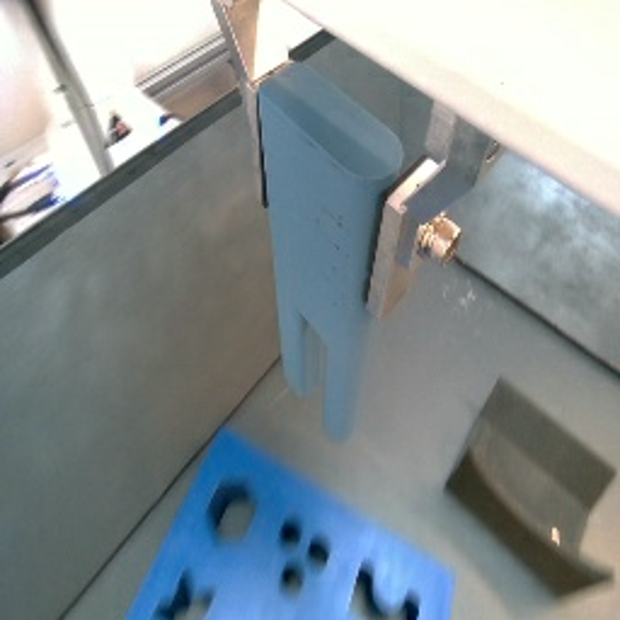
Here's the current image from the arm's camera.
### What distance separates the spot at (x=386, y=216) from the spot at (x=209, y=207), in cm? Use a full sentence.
The estimated distance from the spot at (x=209, y=207) to the spot at (x=386, y=216) is 32cm.

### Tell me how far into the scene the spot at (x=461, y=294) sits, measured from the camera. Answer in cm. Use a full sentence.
The camera is separated from the spot at (x=461, y=294) by 51cm.

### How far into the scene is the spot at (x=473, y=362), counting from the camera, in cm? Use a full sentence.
The distance between the lens and the spot at (x=473, y=362) is 46cm.

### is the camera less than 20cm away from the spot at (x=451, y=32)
Yes

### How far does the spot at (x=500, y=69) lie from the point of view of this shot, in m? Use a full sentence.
In camera coordinates, the spot at (x=500, y=69) has a depth of 0.07m.

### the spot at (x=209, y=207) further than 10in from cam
Yes

